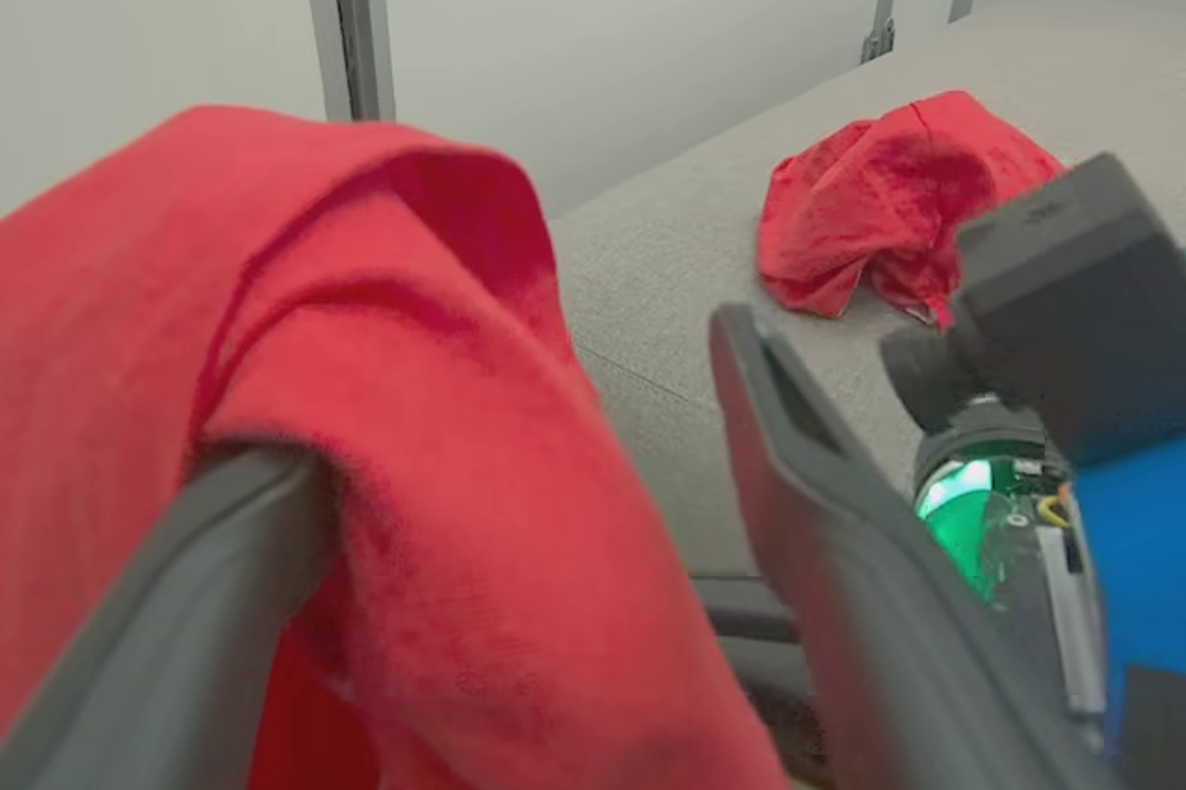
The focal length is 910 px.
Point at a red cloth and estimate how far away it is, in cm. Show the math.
Pixel: (878, 194)
Edge pixels: (811, 311), (971, 99)
Size in pixels = sqrt((971 - 811)^2 + (311 - 99)^2) = 266 px
True size ≈ 15.0 cm
Depth = focal length * true size / size in pixels = 910 * 15.0 / 266 = 51.3 cm
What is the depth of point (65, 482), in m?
0.09
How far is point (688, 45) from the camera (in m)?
1.16
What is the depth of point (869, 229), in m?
0.49
